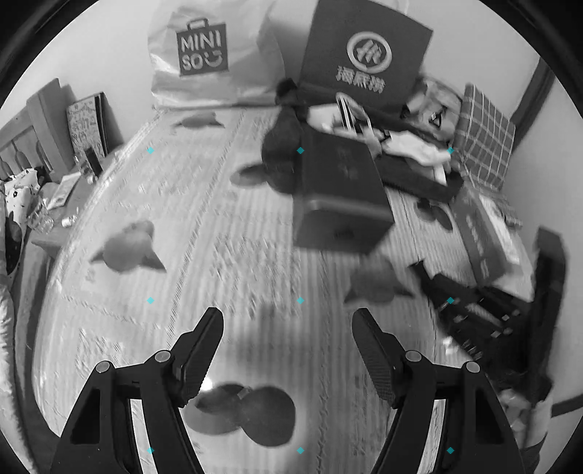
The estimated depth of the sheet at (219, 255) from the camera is 194 mm.
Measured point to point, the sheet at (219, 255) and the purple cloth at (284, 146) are 148 mm apart.
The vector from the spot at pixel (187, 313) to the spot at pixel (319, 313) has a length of 108 mm.
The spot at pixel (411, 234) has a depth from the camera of 252 mm.
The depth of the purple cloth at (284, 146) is 242 mm.
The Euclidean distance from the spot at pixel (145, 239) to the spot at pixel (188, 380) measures 171 mm.
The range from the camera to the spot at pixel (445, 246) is 256 mm.
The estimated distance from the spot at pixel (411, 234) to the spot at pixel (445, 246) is 65 mm.
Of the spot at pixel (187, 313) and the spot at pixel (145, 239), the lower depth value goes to the spot at pixel (187, 313).
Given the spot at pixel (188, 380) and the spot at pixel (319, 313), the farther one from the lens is the spot at pixel (319, 313).
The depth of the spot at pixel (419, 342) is 181 mm.
